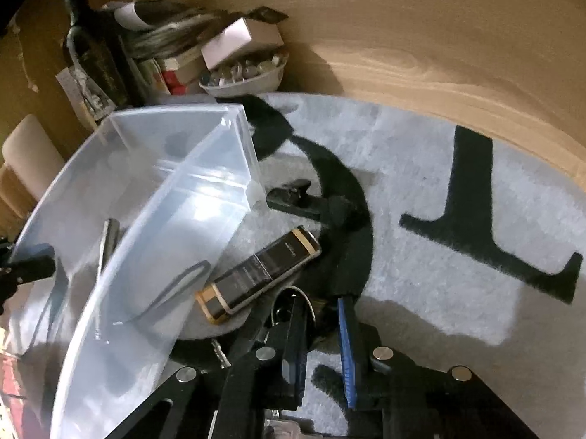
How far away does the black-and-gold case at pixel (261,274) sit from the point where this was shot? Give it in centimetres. From the lens, the black-and-gold case at pixel (261,274) is about 14.4 cm away.
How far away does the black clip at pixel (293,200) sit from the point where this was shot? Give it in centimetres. From the lens, the black clip at pixel (293,200) is about 17.0 cm away.
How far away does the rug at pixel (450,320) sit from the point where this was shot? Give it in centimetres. From the lens, the rug at pixel (450,320) is about 13.3 cm away.
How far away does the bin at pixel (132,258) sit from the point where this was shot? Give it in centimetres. From the lens, the bin at pixel (132,258) is about 8.6 cm away.
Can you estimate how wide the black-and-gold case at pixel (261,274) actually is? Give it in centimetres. To grasp the black-and-gold case at pixel (261,274), the gripper must open about 2.3 cm.
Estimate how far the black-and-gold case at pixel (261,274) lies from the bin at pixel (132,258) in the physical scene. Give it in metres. As the crow flies, the bin at pixel (132,258) to the black-and-gold case at pixel (261,274) is 0.074 m.
